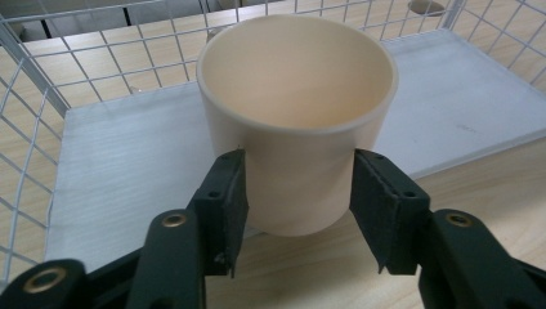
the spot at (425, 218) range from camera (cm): 7.3
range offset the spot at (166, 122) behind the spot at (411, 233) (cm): 15.7
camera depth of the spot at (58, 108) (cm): 23.5
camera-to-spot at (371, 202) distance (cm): 8.7
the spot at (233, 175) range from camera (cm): 8.5
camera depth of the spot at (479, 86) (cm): 27.0
